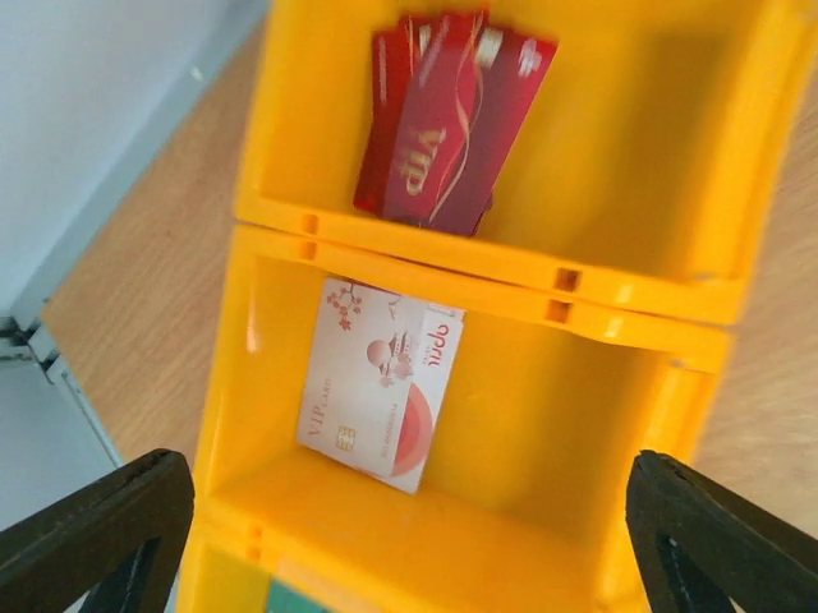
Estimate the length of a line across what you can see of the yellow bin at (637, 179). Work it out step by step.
Actual size ≈ 17.9 cm
Edge pixels: (258, 78), (778, 165)
Apparent size = √((778 − 258)² + (165 − 78)²) = 527 px
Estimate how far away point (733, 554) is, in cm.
6.4
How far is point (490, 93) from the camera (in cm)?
20.3
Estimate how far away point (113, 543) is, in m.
0.071
